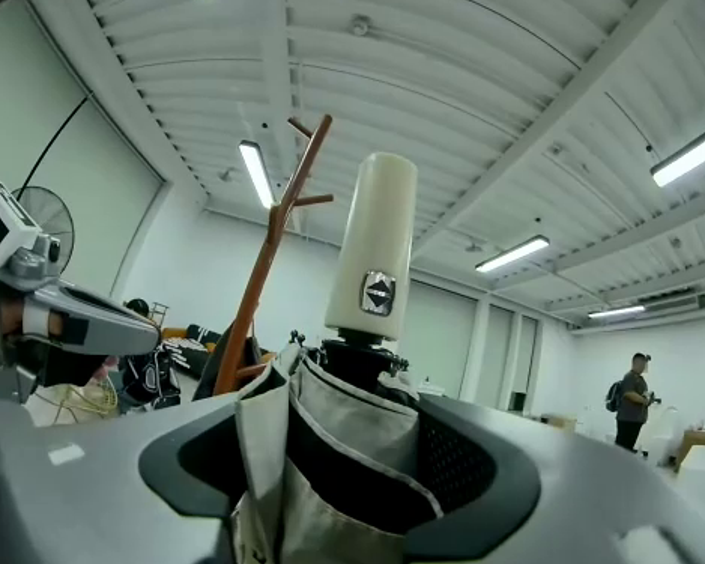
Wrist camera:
The distance from the camera to the coat stand at <260, 266> is 0.43m.
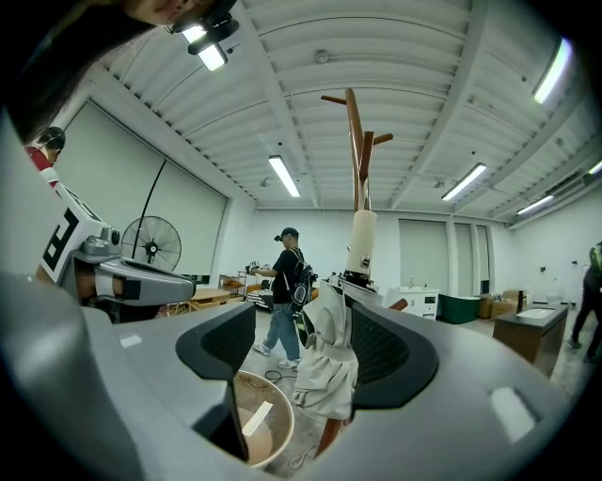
The distance from the camera to the point at <271, 259> is 3.72m.
